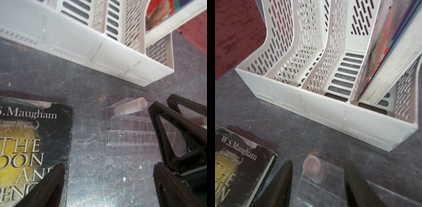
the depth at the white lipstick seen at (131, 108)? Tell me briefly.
The white lipstick seen at (131, 108) appears at a camera distance of 185 millimetres.
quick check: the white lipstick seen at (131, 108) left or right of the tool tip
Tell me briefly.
The lateral correction needed for the white lipstick seen at (131, 108) is to the right.
